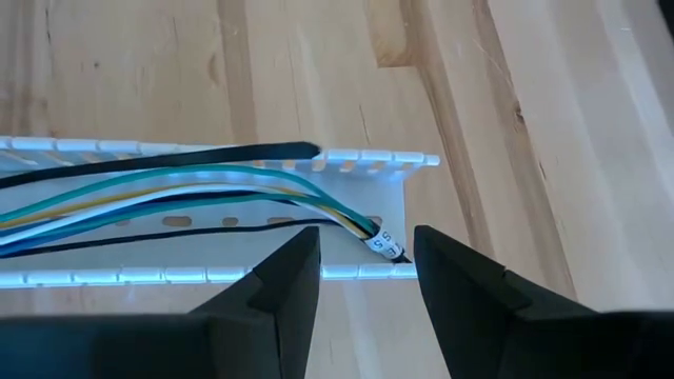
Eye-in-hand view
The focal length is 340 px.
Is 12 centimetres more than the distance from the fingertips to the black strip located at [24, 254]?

no

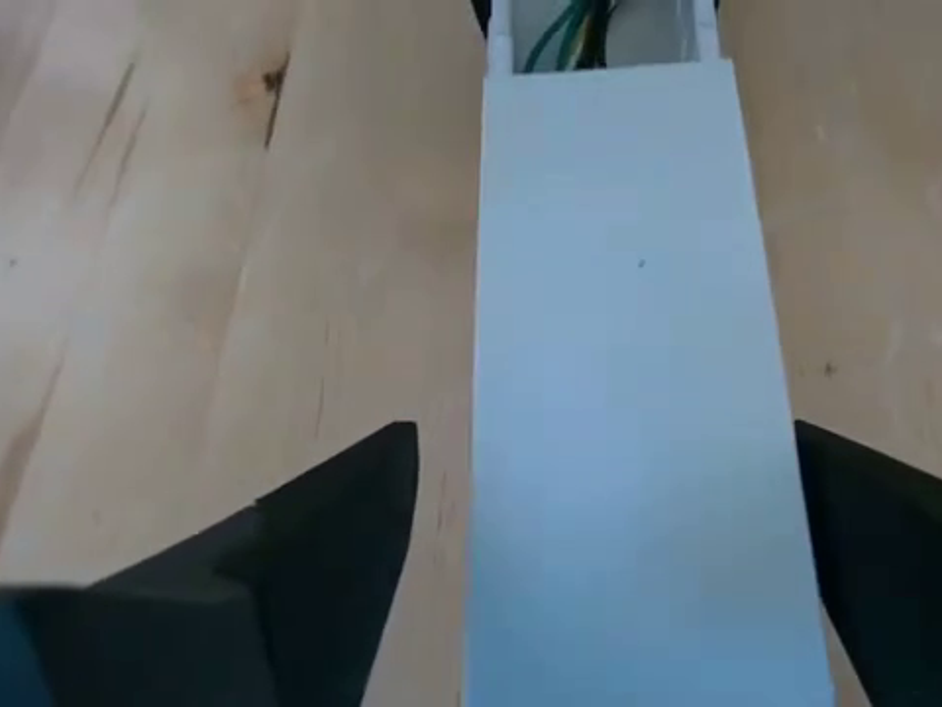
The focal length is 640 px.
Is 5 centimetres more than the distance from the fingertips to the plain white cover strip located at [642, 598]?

yes

